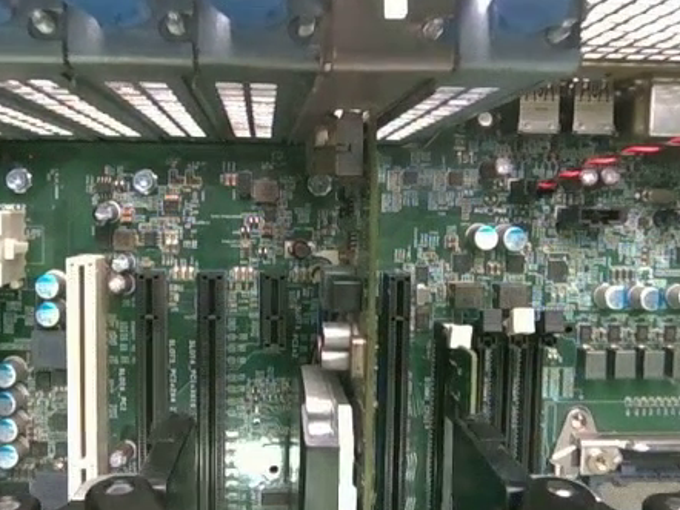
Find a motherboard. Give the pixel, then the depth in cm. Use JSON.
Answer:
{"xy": [242, 235], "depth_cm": 20.4}

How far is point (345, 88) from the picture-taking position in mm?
112

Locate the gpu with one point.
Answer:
[328,452]

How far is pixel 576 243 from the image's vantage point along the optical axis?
8.60 inches

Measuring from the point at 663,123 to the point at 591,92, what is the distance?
0.023 m

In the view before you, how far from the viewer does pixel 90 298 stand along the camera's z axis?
187mm

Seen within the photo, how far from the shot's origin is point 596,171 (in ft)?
0.680

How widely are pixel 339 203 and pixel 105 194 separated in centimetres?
7.9

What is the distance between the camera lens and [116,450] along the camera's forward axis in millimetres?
199

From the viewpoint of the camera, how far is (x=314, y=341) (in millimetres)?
209

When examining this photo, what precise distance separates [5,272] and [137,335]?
0.153 ft

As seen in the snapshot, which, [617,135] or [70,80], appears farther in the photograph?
[617,135]

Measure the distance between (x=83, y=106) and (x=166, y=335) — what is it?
9.4 cm

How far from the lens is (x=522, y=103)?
0.647 ft

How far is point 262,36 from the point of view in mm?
94

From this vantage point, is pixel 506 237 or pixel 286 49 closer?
pixel 286 49

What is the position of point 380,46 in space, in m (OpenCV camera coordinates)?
(0.006, -0.033, 0.096)

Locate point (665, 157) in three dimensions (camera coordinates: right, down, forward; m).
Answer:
(0.107, -0.032, 0.208)

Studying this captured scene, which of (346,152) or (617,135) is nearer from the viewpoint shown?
(346,152)
